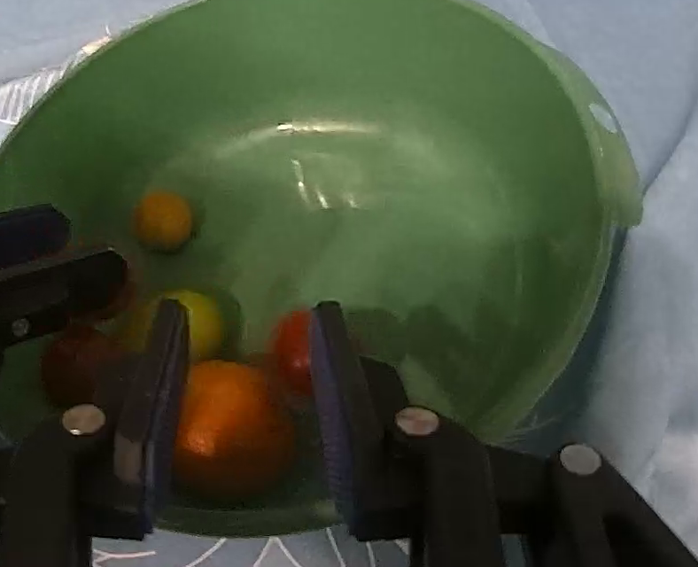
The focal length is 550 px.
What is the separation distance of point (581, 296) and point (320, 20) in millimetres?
156

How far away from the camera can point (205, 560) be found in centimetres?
16.0

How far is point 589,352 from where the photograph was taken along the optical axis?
18.2 centimetres

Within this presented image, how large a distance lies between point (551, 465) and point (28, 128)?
202 mm

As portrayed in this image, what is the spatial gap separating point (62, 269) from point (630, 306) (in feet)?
0.618

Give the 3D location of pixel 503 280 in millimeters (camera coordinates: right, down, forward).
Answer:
(57, 0, 196)

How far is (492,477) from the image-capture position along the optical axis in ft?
0.259

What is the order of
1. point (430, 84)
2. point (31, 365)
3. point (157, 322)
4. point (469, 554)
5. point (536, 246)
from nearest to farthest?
point (469, 554) → point (157, 322) → point (31, 365) → point (536, 246) → point (430, 84)

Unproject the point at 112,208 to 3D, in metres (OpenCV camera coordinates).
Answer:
(-0.103, -0.031, 0.221)

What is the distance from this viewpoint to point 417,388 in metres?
0.184

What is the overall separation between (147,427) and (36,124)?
0.157 metres

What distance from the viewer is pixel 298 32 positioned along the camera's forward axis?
0.211m

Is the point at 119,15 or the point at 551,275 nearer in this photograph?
the point at 551,275

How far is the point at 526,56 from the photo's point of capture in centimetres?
16.2

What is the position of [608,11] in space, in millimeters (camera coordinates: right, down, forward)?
(177, -164, 292)

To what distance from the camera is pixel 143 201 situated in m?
0.219

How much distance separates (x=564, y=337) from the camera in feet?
0.367

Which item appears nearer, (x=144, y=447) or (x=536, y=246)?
(x=144, y=447)

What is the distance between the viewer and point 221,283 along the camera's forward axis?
0.700 feet

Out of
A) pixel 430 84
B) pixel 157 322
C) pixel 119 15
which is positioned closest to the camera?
pixel 157 322

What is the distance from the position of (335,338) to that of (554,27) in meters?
0.270

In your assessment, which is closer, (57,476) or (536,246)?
(57,476)

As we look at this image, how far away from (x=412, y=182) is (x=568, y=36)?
0.504ft
